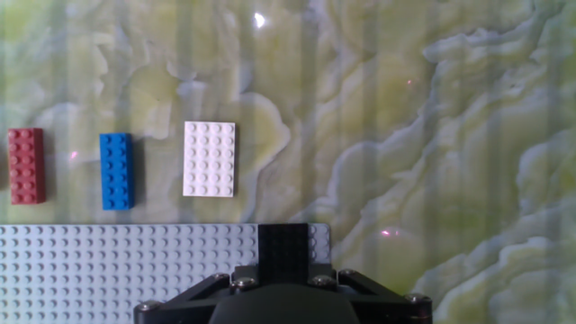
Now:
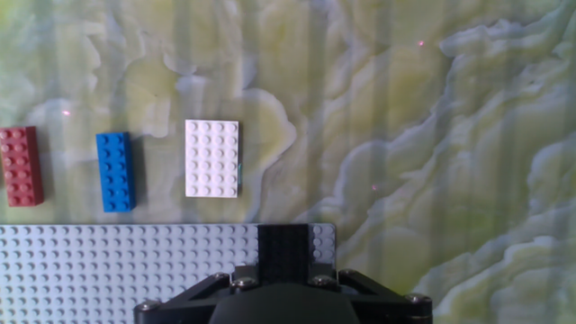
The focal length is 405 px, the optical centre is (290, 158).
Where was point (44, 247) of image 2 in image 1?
[42, 246]
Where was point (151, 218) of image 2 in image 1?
[149, 218]
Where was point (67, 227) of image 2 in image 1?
[67, 226]
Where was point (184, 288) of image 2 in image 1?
[178, 289]
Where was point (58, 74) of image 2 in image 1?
[68, 80]
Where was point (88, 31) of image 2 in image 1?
[98, 41]
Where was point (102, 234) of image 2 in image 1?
[99, 234]
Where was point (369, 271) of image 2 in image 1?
[365, 272]
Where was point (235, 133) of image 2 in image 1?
[232, 134]
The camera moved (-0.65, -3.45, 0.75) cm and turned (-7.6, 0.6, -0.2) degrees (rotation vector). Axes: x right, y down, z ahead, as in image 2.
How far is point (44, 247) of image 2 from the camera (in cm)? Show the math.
In image 1: (42, 246)
Lens distortion: small
Without the rotation = (42, 246) rotated by (7.6, -0.6, 0.2) degrees = (41, 191)
Parallax in y = 191 − 247 = -56 px
Pixels from centre = 191 − 158 = 33 px
Depth = (focal length × move down − pixels from centre × move ahead) / parallax = (405 × (-3.45) − 33 × 0.75) / (-56) = (-1397.25 − 24.75) / (-56) = -1422 / (-56) = 25.4 cm
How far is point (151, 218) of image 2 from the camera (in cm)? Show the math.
In image 1: (149, 218)
Lens distortion: small
Without the rotation = (149, 218) rotated by (7.6, -0.6, 0.2) degrees = (146, 163)
Parallax in y = 163 − 218 = -55 px
Pixels from centre = 163 − 158 = 5 px
Depth = (focal length × move down − pixels from centre × move ahead) / parallax = (405 × (-3.45) − 5 × 0.75) / (-55) = (-1397.25 − 3.75) / (-55) = -1401 / (-55) = 25.5 cm
